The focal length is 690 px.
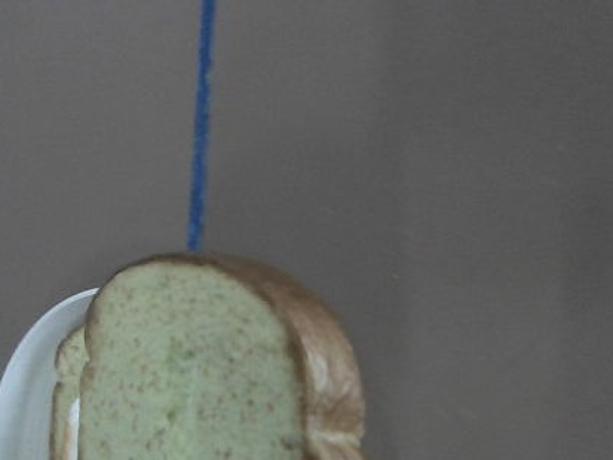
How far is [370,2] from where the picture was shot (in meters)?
0.321

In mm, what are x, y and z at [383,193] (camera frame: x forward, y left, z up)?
(316, -35, 17)

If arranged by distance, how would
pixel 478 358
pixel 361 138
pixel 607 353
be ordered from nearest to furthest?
pixel 607 353 < pixel 478 358 < pixel 361 138

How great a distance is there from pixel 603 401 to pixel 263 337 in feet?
0.552

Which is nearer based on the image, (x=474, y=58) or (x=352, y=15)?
(x=474, y=58)

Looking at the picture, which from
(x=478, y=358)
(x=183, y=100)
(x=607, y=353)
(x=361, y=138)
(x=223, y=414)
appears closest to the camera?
(x=223, y=414)

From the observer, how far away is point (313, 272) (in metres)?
0.331

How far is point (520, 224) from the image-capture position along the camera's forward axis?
11.32 inches

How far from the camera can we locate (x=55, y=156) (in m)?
0.418

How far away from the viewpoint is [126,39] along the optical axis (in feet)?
1.293

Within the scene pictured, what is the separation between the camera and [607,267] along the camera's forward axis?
0.894 ft

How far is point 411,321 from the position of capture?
1.010 feet

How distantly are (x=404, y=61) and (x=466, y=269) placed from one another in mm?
97

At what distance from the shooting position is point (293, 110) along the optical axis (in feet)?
1.113

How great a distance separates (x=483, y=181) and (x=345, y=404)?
15.9 centimetres

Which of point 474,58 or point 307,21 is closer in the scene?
point 474,58

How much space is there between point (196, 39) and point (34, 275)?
0.180m

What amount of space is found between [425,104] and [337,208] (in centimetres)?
6.3

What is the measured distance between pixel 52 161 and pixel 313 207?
0.187 m

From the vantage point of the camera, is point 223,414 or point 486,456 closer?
point 223,414

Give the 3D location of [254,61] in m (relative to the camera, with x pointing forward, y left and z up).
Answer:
(0.351, 0.027, 0.088)

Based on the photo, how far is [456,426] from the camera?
0.977 ft

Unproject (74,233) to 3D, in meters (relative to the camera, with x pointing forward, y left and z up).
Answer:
(0.407, 0.140, -0.002)
